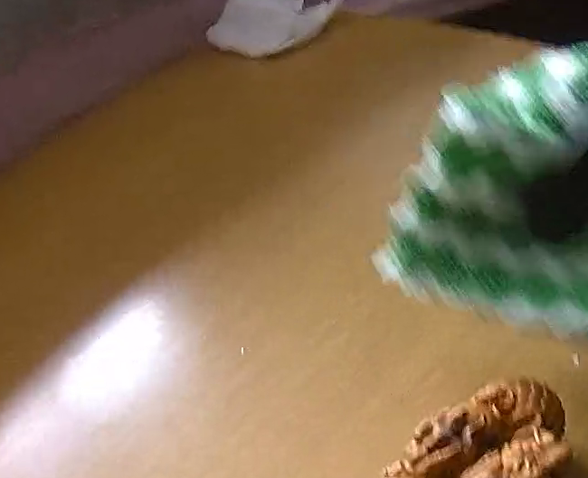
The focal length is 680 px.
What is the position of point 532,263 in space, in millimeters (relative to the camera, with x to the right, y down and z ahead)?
(56, 5, 154)

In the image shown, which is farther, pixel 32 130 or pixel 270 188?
pixel 32 130

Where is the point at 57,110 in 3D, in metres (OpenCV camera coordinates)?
(-0.157, -0.089, 0.423)

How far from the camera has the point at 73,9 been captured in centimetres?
40.5

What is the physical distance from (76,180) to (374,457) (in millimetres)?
256

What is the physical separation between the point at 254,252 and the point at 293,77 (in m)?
0.17

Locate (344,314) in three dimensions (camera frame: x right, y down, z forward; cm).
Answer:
(1.7, 2.6, 22.9)

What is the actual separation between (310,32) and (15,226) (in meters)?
0.22

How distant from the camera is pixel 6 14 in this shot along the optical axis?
0.38 metres

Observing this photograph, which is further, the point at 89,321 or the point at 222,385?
the point at 89,321

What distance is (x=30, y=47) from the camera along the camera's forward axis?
1.290ft

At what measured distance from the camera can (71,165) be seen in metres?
0.38

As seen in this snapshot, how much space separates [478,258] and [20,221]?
0.27m

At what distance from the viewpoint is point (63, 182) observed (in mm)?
369

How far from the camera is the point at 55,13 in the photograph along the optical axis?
39.7cm

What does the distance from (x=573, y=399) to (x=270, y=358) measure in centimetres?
9.8

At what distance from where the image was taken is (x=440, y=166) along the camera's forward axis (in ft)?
0.51

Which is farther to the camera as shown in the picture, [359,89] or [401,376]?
[359,89]

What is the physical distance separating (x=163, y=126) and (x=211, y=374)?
0.680ft

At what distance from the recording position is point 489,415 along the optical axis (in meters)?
0.15

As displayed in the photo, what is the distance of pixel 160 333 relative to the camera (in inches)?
9.66

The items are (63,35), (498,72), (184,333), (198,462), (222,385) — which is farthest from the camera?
(63,35)

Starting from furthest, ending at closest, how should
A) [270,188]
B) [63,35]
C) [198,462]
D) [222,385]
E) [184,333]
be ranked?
[63,35] → [270,188] → [184,333] → [222,385] → [198,462]
